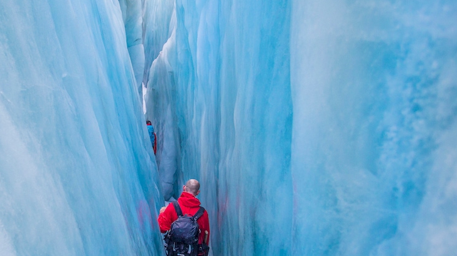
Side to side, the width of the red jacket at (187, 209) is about 0.5 m.
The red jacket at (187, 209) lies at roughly 4.4 m from the camera.
